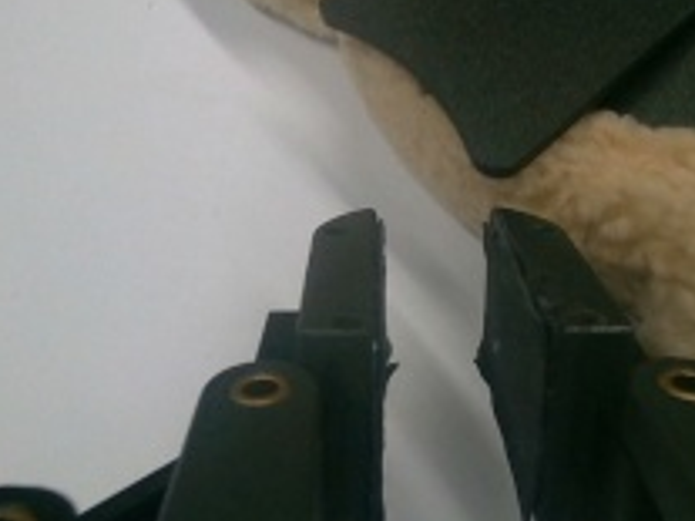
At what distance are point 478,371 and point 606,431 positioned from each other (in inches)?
2.08

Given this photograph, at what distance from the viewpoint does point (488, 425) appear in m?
0.123

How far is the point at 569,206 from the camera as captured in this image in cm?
9.4

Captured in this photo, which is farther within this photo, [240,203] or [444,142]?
[240,203]

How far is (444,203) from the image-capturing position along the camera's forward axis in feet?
0.398

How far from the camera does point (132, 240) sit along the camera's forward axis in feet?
0.505

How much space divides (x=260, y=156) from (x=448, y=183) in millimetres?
59

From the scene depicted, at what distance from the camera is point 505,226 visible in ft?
0.306

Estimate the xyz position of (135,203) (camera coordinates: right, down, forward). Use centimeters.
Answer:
(-4.5, -1.2, 15.9)

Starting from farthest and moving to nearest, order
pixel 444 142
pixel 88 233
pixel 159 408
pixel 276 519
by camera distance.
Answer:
pixel 88 233, pixel 159 408, pixel 444 142, pixel 276 519

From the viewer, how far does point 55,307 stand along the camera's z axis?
0.150m

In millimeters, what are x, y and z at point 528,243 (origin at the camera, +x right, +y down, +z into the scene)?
(22, -2, 89)

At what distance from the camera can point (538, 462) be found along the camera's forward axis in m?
0.076

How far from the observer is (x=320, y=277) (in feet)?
0.281

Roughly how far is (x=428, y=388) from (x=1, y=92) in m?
0.131

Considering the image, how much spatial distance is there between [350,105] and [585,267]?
0.294ft

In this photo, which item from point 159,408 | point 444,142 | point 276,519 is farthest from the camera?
point 159,408

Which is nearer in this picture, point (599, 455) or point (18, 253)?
point (599, 455)

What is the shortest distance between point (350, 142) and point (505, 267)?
7.4cm

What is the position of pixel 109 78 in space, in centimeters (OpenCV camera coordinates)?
(-5.8, -4.4, 17.8)

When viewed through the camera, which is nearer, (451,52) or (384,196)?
(451,52)

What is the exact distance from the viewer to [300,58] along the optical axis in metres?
0.170

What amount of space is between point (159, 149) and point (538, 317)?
0.371 ft
